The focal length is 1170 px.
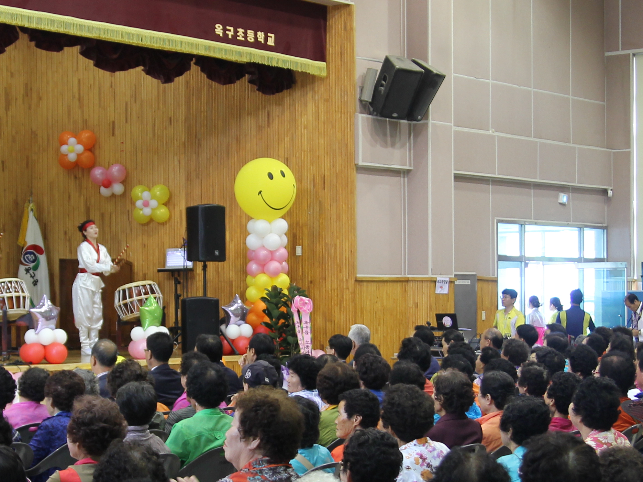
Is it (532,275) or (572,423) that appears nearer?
(572,423)

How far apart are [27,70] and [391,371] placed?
31.3 feet

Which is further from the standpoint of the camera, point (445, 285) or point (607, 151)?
point (607, 151)

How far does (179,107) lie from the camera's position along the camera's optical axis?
14.0 meters

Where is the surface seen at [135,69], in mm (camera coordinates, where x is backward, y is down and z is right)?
(-14424, -2108, -2297)

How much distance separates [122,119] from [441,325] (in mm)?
4689

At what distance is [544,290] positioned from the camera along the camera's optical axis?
626 inches

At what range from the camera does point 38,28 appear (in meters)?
9.97

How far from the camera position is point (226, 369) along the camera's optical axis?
17.9 feet

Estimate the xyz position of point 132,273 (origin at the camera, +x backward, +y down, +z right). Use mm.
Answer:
(-14125, 402, -2312)

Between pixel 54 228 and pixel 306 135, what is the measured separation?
11.8 ft

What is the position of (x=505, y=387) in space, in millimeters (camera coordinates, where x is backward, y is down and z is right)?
(-5366, 671, 836)

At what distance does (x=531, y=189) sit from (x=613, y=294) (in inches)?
85.0

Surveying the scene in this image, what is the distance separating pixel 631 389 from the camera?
6712 mm

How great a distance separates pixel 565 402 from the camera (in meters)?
5.32

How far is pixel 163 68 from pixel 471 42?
15.0 ft

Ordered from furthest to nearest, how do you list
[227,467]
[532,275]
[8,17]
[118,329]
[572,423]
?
[532,275], [118,329], [8,17], [572,423], [227,467]

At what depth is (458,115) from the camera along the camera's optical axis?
1436cm

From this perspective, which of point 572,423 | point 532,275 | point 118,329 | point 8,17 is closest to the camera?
point 572,423

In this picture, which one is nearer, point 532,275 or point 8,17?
point 8,17

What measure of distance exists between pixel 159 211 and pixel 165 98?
1366 millimetres

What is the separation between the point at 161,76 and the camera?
1154 cm

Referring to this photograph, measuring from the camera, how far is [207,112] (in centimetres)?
1373
